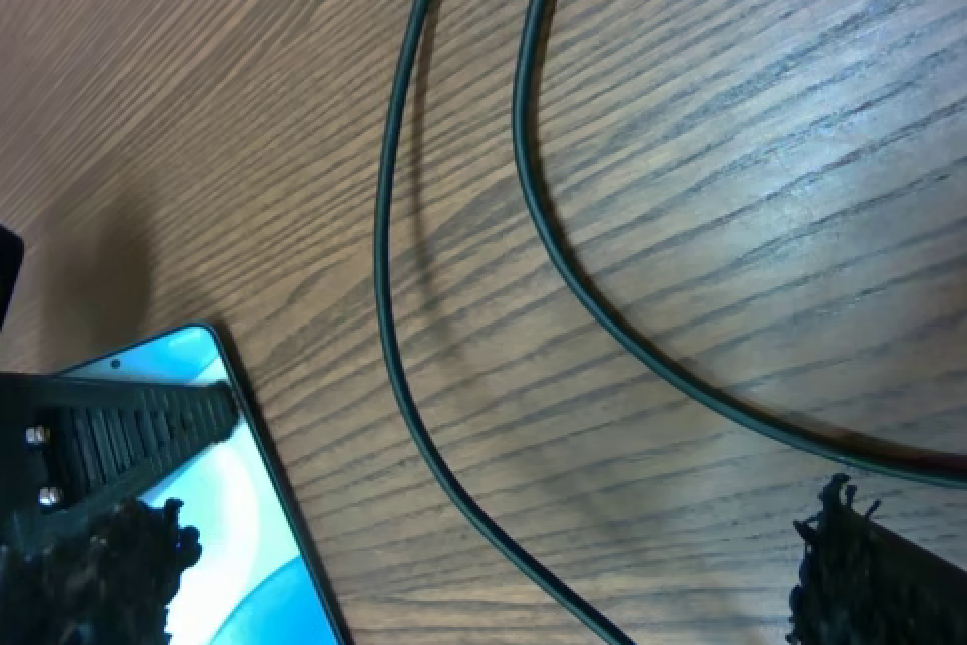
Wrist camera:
1. The gripper should point straight at the phone near column 255, row 605. How far must it move in each in-plane direction?
0.097 m left and 0.146 m down, roughly.
2. What advance is still needed to bring the fingertips level with the phone near column 255, row 605?
About 0.111 m.
